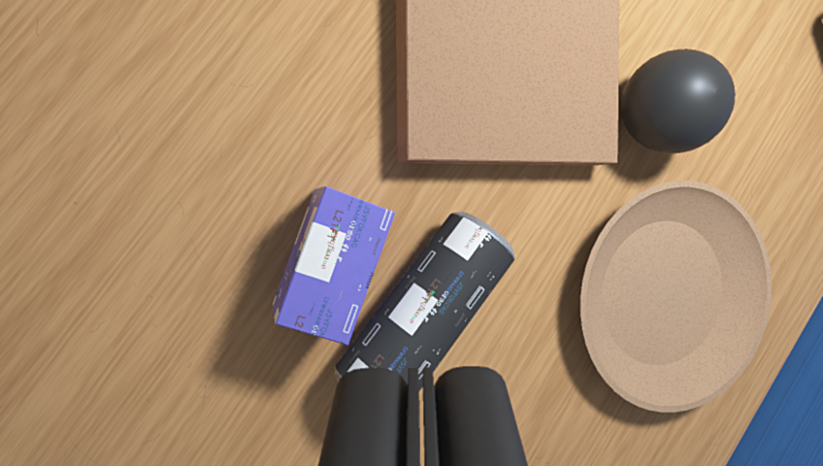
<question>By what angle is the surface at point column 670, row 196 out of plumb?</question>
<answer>53°.</answer>
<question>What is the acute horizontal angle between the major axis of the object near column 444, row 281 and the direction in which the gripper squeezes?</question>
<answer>50°.</answer>
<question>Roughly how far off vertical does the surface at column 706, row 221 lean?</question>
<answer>60°.</answer>
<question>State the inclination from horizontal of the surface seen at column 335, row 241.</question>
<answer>0°.</answer>
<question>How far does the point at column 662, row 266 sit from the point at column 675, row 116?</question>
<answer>129 millimetres.</answer>
